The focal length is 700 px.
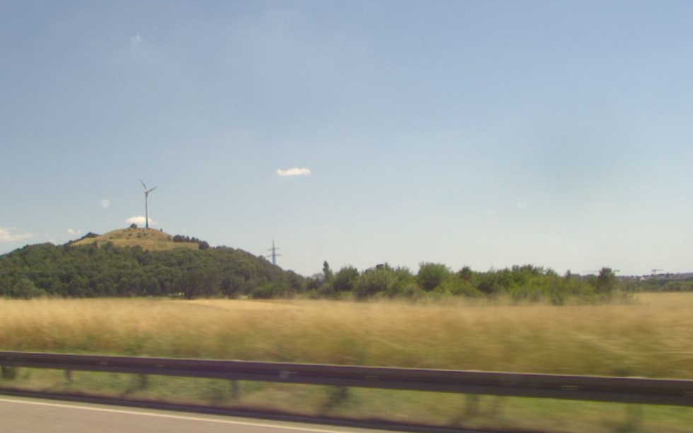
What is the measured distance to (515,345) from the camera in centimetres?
1305

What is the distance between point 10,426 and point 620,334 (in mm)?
10070

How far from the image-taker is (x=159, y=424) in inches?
375

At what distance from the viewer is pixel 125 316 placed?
60.4 feet

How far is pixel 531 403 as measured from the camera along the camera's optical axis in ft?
33.9

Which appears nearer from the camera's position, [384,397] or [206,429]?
[206,429]

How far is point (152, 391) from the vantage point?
11.9 meters

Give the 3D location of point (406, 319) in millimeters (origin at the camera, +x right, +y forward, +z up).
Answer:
(1231, 14791, -2105)

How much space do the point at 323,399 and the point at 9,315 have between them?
1267 centimetres

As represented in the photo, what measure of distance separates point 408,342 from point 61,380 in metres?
7.01

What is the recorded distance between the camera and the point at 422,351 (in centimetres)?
1328

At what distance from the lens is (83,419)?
990 cm

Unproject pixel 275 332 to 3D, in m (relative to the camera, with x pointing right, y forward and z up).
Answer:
(-1.51, 14.60, -2.34)

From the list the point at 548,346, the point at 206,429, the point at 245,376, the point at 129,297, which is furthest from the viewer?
the point at 129,297

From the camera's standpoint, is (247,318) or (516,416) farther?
(247,318)

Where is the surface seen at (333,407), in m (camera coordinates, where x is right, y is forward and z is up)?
(-0.20, 10.39, -2.79)

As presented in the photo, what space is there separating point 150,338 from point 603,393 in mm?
11260

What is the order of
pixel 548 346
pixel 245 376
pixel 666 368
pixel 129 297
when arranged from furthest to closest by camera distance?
1. pixel 129 297
2. pixel 548 346
3. pixel 666 368
4. pixel 245 376

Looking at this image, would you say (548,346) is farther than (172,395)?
Yes

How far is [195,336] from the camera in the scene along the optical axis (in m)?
15.6

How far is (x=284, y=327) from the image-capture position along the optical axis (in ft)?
48.5

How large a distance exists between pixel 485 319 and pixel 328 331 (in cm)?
391

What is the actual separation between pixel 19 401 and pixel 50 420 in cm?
262
